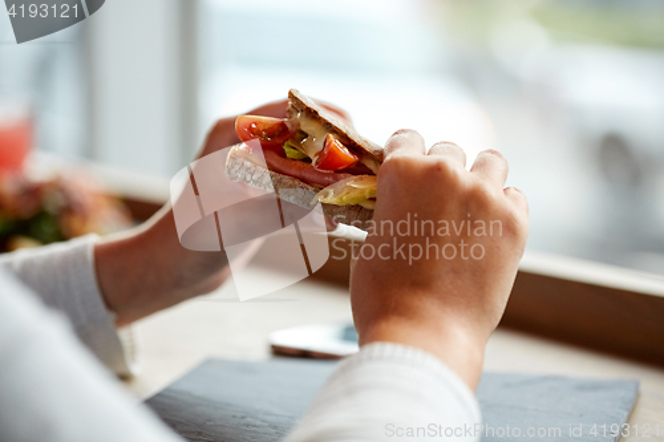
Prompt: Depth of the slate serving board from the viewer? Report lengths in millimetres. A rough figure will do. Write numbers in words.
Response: Five hundred eighty-one millimetres

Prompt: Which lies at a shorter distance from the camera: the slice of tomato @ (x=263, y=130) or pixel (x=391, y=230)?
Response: Pixel (x=391, y=230)

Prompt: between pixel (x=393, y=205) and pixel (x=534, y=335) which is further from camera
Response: Pixel (x=534, y=335)

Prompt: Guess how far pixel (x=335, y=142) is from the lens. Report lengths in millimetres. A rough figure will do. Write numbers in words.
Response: Five hundred one millimetres

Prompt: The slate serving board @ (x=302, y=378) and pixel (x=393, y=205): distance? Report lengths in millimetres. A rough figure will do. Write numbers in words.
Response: One hundred ninety-six millimetres

